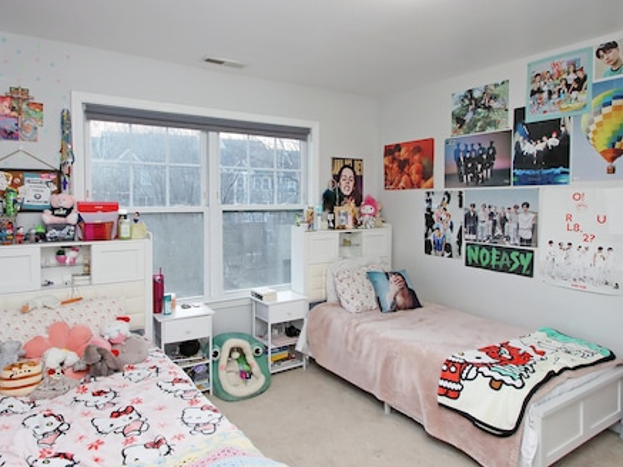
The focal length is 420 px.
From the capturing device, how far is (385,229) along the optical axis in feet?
13.6

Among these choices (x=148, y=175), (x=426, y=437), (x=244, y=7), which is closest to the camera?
(x=244, y=7)

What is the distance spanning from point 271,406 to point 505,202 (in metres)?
2.35

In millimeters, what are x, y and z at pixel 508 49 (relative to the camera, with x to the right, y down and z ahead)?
(1369, -1296, 2933)

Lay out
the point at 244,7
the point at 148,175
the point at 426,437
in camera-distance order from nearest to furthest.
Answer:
the point at 244,7 < the point at 426,437 < the point at 148,175

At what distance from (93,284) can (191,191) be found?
3.59ft

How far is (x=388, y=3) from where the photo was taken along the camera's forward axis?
219 centimetres

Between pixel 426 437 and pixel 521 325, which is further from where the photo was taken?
pixel 521 325

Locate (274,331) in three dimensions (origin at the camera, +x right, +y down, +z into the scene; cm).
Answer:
(-35, 88, 382)

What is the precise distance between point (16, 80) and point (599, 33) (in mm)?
3720

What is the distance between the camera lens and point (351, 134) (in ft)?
13.7

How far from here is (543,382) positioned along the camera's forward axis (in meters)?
2.29

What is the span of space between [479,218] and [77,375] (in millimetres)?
3057

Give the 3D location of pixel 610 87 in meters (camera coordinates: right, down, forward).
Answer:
(1.91, -0.94, 2.72)

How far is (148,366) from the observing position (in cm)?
230

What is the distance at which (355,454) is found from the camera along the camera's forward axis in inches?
99.3

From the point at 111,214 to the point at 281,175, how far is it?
5.29ft

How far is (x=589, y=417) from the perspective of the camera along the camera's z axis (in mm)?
2486

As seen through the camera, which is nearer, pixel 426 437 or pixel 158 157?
pixel 426 437

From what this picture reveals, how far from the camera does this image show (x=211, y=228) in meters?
3.49

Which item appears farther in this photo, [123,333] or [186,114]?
[186,114]

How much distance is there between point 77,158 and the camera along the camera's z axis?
2.78 meters

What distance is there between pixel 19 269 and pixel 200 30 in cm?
182
